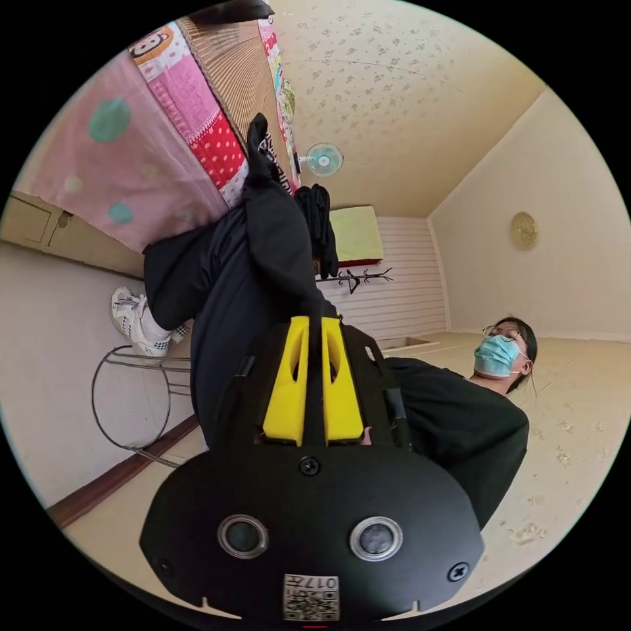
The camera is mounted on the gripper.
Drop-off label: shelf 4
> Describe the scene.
A wide fisheye view shows a room with pale walls, a bed with colorful patterned bedding, and a round metal-framed stool. A person in dark clothes is beside a black gripper with yellow fingers. A fan and a coat rack are visible in the background.
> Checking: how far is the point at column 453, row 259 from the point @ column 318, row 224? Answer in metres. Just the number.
3.61
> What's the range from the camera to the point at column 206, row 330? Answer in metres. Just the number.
0.31
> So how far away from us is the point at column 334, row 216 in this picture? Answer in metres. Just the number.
3.18
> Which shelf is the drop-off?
Shelf 4.
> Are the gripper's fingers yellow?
Yes, they're yellow.
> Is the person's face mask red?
No, it's light blue.
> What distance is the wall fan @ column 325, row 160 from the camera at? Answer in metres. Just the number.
1.72
